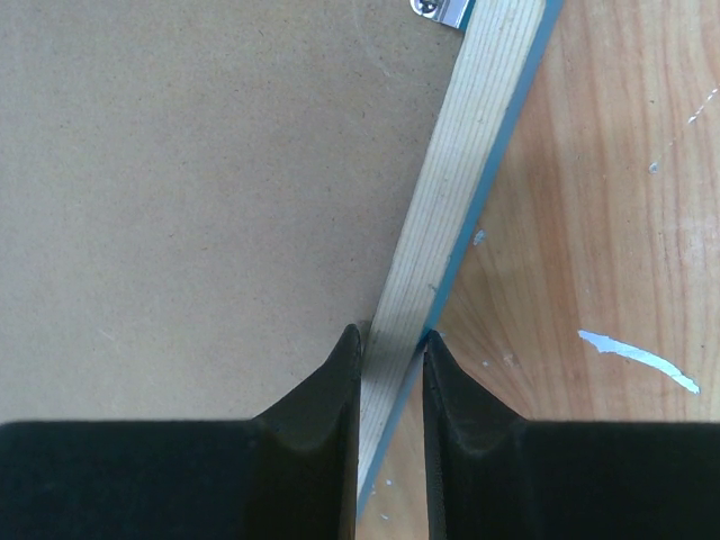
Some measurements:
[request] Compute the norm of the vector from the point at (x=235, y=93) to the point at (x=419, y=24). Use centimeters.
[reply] It's about 6 cm.
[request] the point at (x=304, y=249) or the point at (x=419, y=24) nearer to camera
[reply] The point at (x=419, y=24) is nearer.
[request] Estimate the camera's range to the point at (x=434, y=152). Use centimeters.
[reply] Somewhere near 12 cm.
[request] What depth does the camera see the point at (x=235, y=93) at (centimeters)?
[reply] About 15 cm.
